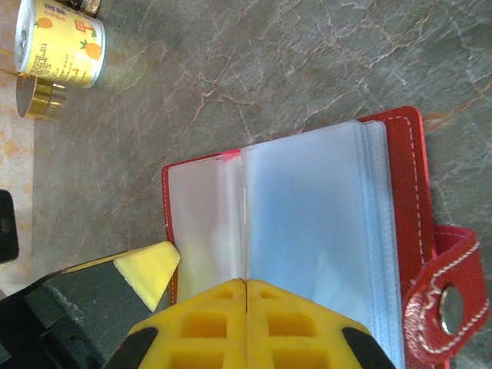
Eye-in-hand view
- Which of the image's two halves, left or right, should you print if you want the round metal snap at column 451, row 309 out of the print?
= left
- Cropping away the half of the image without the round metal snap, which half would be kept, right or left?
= right
